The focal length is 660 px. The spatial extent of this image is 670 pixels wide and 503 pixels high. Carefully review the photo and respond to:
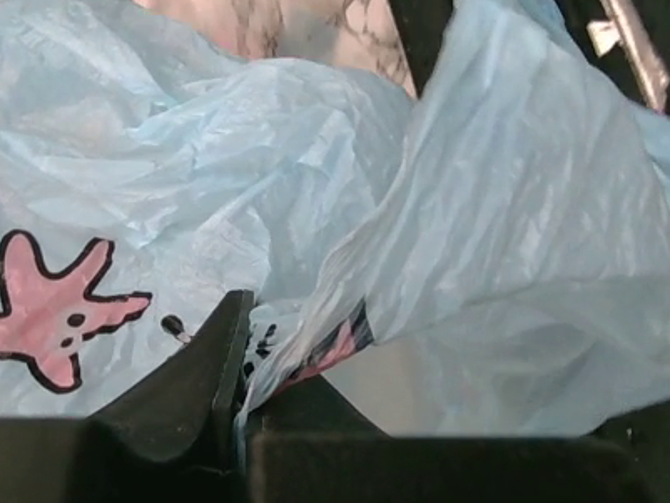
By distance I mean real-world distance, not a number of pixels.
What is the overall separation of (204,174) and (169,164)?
0.011 meters

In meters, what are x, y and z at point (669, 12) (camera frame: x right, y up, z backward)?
(0.141, 0.102, -0.286)

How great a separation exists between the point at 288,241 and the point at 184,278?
3.2 centimetres

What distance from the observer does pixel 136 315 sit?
0.586 feet

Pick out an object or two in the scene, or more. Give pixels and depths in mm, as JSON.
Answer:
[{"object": "plastic bag", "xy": [239, 146], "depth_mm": 163}]

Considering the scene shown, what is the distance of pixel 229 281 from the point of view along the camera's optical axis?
6.54 inches

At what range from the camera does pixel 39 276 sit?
0.610ft

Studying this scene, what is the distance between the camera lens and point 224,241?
0.165m

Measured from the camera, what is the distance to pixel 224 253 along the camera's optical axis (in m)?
0.166

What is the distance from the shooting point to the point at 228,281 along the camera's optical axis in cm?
16.6

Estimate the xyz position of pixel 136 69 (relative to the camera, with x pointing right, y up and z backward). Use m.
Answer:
(-0.055, 0.050, -0.175)

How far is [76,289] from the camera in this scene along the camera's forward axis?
0.603 ft

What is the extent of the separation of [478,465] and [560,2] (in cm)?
31.1

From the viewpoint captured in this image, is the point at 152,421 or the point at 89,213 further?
the point at 89,213

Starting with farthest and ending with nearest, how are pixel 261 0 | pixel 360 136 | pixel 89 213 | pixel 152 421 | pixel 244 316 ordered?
1. pixel 261 0
2. pixel 89 213
3. pixel 360 136
4. pixel 244 316
5. pixel 152 421

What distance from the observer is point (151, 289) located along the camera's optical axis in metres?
0.176

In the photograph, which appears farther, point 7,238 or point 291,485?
point 7,238

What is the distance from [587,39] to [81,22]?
22.0 cm
